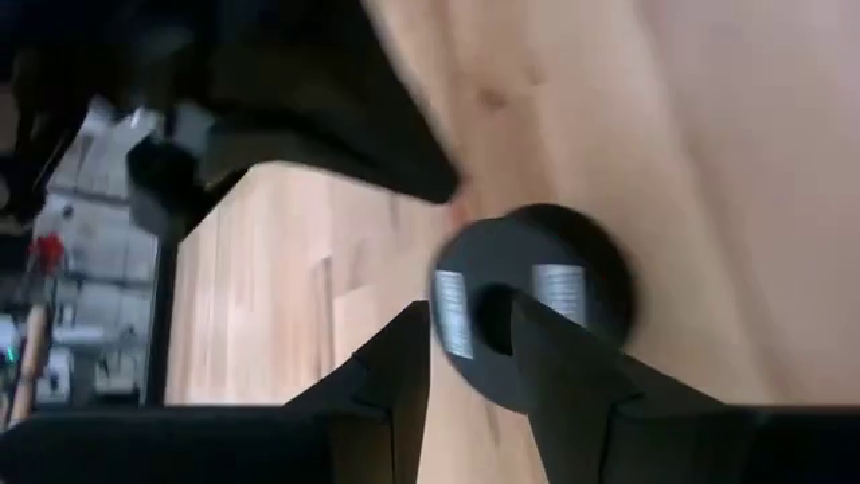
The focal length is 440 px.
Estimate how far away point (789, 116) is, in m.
0.133
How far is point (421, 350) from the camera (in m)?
0.080
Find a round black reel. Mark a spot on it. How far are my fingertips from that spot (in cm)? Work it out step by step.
Where the fingertips would meet: pixel (474, 322), depth ≈ 11.0 cm
Round black reel: pixel (542, 253), depth ≈ 14.2 cm
Forward = object depth - fingertip depth = 14.2 - 11.0 = 3.2 cm
Right of the fingertips ≈ 2.5 cm
Down from the fingertips ≈ -1.7 cm
Straight-line distance = √(forward² + right² + down²) = √(3.2² + 2.5² + (-1.7)²) = 4.4 cm
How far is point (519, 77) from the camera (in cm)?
21.4
